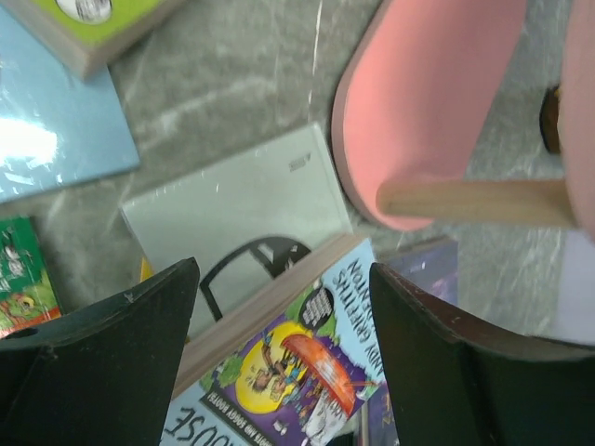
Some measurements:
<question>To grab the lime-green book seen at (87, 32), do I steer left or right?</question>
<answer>Going by the photo, left.</answer>
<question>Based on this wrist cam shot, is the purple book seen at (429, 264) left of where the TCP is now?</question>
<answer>no</answer>
